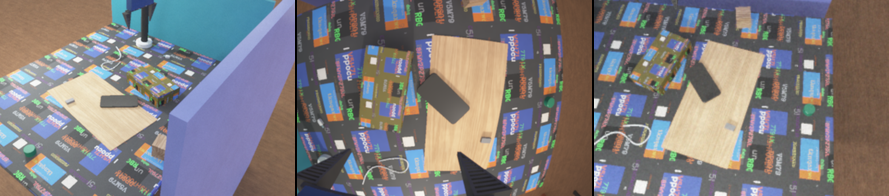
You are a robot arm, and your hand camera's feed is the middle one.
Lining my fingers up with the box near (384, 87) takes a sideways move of 0.086 m to the left.
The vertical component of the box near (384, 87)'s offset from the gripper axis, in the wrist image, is 0.012 m up.
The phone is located 0.339 m from the end effector's fingertips.
